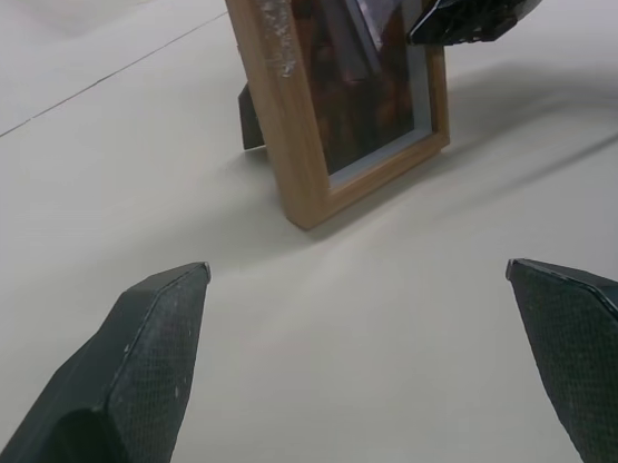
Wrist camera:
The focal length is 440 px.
The 3D distance between point column 608, row 356 and point column 172, row 275 comes to 7.8 centimeters.
Between point column 172, row 275 and point column 249, row 189, the object deeper in the scene is point column 249, row 189.
Along the camera's viewing axis, point column 578, row 148 is 26.0 centimeters out.
Relative to the camera, point column 350, row 141 is deeper than point column 608, row 356 by 15.6 centimeters.
In the real scene, point column 350, row 141 and point column 422, row 80 are separated by 5.5 centimeters, point to point.
From where the picture was taken, point column 444, row 85 is about 24.2 centimeters away.
distance from point column 249, row 189 to point column 444, row 85 is roughly 12.2 centimeters
